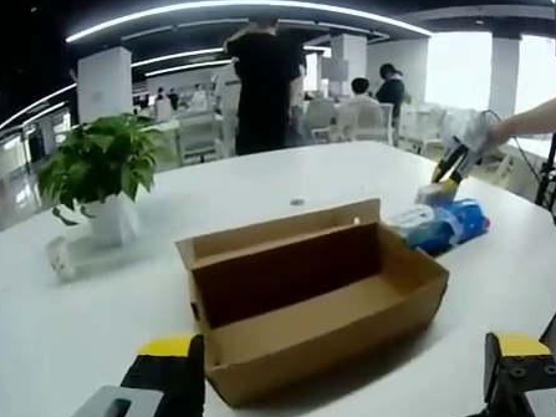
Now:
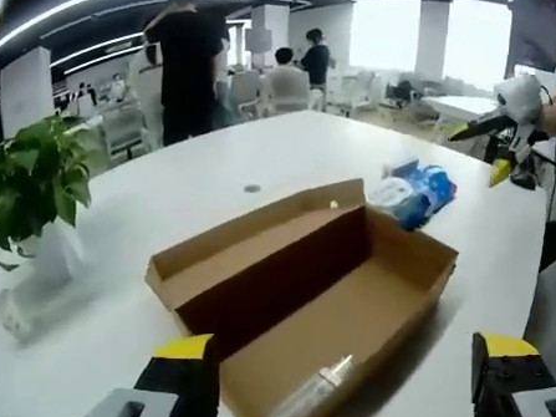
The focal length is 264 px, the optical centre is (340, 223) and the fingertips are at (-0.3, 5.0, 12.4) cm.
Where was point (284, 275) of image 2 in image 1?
[290, 267]
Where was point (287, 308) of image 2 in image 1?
[290, 298]
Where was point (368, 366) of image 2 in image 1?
[339, 352]
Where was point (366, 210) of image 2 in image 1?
[378, 227]
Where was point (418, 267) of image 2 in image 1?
[410, 281]
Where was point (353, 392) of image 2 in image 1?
[322, 370]
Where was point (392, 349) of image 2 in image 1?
[362, 343]
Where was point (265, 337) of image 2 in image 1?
[262, 317]
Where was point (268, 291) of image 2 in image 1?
[273, 278]
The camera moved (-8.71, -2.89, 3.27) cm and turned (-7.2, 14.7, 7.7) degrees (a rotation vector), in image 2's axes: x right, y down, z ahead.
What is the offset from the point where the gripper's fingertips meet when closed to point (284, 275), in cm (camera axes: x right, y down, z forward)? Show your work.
Same point in image 1: (290, 267)
Lens distortion: small
Without the rotation = (290, 267) rotated by (7.2, -14.7, -7.7) degrees = (221, 247)
Disparity in x = 221 − 284 = -63 px
Pixels from centre = 221 − 340 = -119 px
Depth = (focal length × move right − pixels from centre × move ahead) ÷ disparity = (264 × (-8.71) − (-119) × 3.27) ÷ (-63) = (-2299.44 − (-389.13)) ÷ (-63) = -1910.31 ÷ (-63) = 30.3 cm
Right of the camera ≈ -6.7 cm
Down from the camera ≈ 6.1 cm
Offset = (right, down, depth) − fingertips = (-6.7, 6.1, 30.3) − (-0.3, 5.0, 12.4) = (-6.4, 1.1, 17.9) cm
Between the fingers? no
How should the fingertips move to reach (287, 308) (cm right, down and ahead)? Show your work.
Same point in image 1: (290, 298)
Lens distortion: small
Without the rotation = (290, 298) rotated by (7.2, -14.7, -7.7) degrees = (227, 279)
Disparity in x = 227 − 287 = -60 px
Pixels from centre = 227 − 340 = -113 px
Depth = (focal length × move right − pixels from centre × move ahead) ÷ disparity = (264 × (-8.71) − (-113) × 3.27) ÷ (-60) = (-2299.44 − (-369.51)) ÷ (-60) = -1929.93 ÷ (-60) = 32.2 cm
Right of the camera ≈ -6.8 cm
Down from the camera ≈ 10.8 cm
Offset = (right, down, depth) − fingertips = (-6.8, 10.8, 32.2) − (-0.3, 5.0, 12.4) = (-6.5, 5.8, 19.8) cm
Between the fingers? no
